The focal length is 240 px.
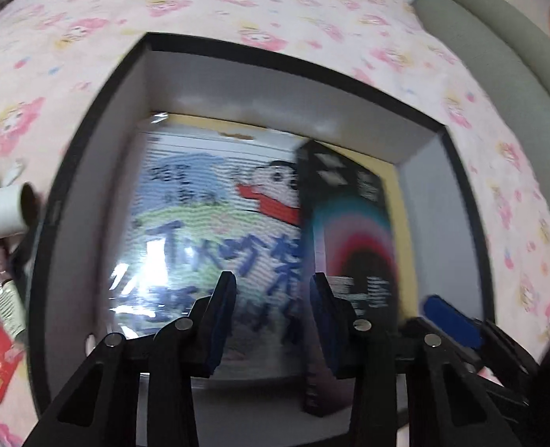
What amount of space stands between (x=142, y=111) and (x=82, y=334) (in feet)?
0.55

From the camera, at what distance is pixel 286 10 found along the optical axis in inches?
15.03

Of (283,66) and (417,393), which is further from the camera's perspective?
(283,66)

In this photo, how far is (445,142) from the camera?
202 mm

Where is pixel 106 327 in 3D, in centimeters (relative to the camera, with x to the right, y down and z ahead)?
(-10.3, 6.5, 11.2)

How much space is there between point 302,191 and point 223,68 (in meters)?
0.11

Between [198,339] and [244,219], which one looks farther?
[244,219]

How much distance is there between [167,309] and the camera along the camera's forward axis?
0.425ft

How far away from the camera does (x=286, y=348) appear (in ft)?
0.47

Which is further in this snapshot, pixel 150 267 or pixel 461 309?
pixel 461 309

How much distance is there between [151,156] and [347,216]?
0.504 feet

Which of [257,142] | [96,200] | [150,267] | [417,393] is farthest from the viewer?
[257,142]

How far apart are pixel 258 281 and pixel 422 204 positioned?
20.4 centimetres

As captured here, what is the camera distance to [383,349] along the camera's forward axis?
0.07 metres

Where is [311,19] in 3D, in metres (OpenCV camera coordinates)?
(0.083, -0.450, 0.389)

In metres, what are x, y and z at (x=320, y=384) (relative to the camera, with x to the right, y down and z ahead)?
(0.029, 0.100, 0.125)

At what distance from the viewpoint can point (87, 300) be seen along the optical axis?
103mm

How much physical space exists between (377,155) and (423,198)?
7.2 cm

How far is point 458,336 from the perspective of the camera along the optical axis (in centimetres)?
11.8

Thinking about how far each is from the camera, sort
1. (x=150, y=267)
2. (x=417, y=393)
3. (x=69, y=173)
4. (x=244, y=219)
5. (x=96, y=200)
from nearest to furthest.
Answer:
(x=417, y=393) < (x=69, y=173) < (x=96, y=200) < (x=150, y=267) < (x=244, y=219)

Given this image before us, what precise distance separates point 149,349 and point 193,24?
1.350 feet

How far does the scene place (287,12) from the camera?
0.38 metres

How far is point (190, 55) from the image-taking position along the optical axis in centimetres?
13.6
